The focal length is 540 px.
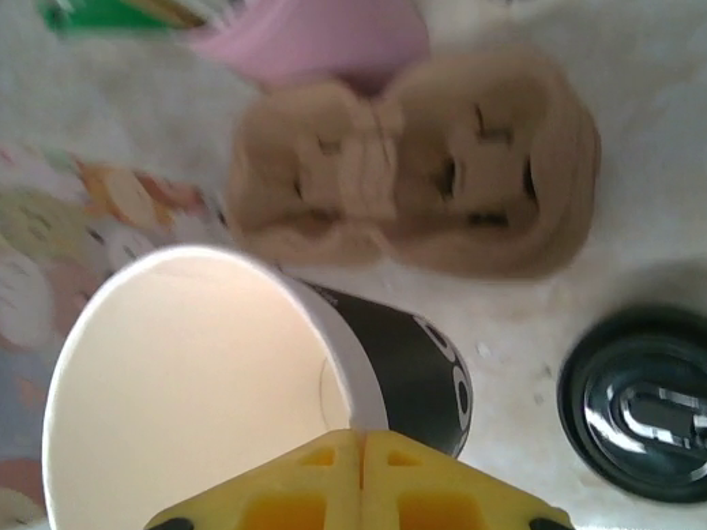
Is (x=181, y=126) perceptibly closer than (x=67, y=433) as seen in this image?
No

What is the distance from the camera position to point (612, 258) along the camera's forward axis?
0.988 feet

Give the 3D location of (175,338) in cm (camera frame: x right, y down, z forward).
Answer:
(-4.8, 2.0, 14.6)

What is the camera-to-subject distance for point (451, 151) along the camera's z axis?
29.7cm

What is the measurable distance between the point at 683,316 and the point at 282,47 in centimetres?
24.4

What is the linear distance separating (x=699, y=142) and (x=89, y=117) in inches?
23.47

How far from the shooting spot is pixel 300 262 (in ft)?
1.01

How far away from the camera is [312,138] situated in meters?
0.35

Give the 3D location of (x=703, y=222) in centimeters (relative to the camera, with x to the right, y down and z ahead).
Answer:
(18.6, -2.2, 27.9)

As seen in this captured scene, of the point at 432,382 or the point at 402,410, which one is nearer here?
the point at 402,410

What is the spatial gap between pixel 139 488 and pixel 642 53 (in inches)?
12.96

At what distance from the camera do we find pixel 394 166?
0.28 meters

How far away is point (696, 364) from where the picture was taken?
22.7cm

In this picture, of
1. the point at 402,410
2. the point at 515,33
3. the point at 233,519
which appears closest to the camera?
the point at 233,519

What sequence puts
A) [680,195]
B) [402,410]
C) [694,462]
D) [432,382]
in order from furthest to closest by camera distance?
[680,195] > [694,462] > [432,382] > [402,410]

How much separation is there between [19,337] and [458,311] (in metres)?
0.24

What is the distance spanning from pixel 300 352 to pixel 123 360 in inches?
2.22

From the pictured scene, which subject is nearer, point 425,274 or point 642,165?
point 642,165

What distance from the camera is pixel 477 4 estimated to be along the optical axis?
1.180 ft

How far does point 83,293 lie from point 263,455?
158 millimetres

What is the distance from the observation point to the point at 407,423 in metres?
0.11

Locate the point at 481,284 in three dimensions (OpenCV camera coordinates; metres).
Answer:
(0.081, 0.012, 0.341)

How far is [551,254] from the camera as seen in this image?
244 millimetres
